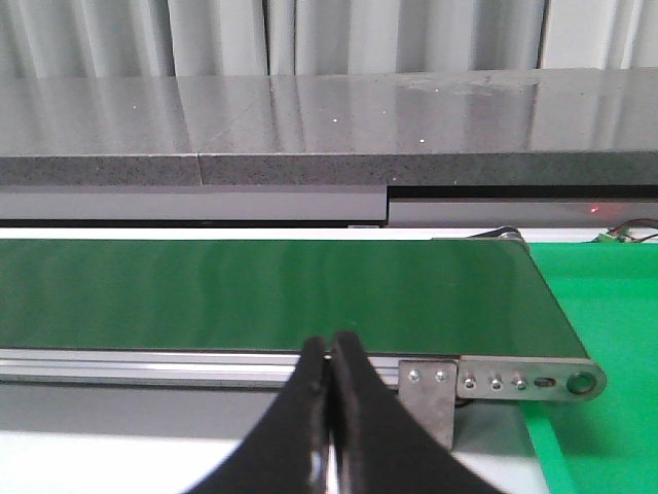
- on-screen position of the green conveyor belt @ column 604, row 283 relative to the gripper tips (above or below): above
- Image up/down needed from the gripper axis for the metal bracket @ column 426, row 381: down
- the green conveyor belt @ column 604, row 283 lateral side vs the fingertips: right
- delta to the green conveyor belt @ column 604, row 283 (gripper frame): 25.7 cm to the right, 14.1 cm down and 34.0 cm forward
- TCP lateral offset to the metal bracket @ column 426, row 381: 5.5 cm to the right
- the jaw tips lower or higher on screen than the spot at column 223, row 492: higher
